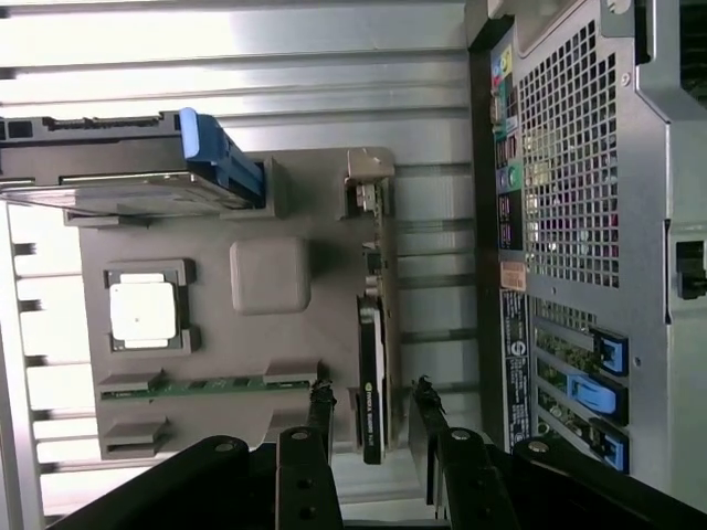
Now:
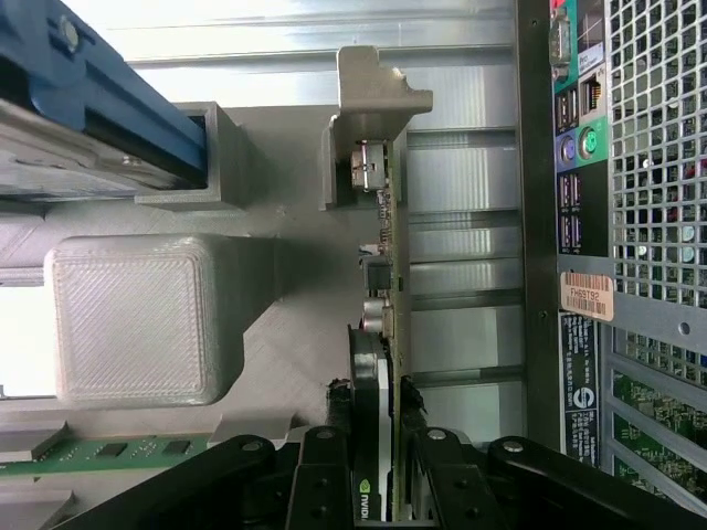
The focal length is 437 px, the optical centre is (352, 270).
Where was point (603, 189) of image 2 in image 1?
[520, 207]
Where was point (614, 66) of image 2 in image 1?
[523, 131]
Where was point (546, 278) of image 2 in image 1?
[491, 266]
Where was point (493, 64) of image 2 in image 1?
[456, 118]
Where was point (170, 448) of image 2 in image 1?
[237, 383]
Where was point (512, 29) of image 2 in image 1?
[467, 96]
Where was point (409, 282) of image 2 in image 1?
[396, 268]
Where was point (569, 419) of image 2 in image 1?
[508, 363]
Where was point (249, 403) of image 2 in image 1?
[288, 354]
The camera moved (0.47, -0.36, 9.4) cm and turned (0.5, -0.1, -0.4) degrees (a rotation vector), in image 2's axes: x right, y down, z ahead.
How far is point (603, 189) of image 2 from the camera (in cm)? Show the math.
In image 1: (520, 207)
Lens distortion: small
Without the rotation = (520, 207) rotated by (-0.5, 0.1, 0.4) degrees = (521, 212)
Shift in x = 521 − 603 = -82 px
Pixels from centre = 521 − 352 = 169 px
Depth = (focal length × move right − pixels from centre × move ahead) ÷ shift = (437 × 0.47 − 169 × 9.4) ÷ (-82) = (205.39 − 1588.6) ÷ (-82) = -1383.21 ÷ (-82) = 16.9 cm
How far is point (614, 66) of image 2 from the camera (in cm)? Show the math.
In image 1: (523, 131)
Lens distortion: small
Without the rotation = (523, 131) rotated by (-0.5, 0.1, 0.4) degrees = (524, 136)
Shift in x = 524 − 614 = -90 px
Pixels from centre = 524 − 352 = 172 px
Depth = (focal length × move right − pixels from centre × move ahead) ÷ shift = (437 × 0.47 − 172 × 9.4) ÷ (-90) = (205.39 − 1616.8) ÷ (-90) = -1411.41 ÷ (-90) = 15.7 cm
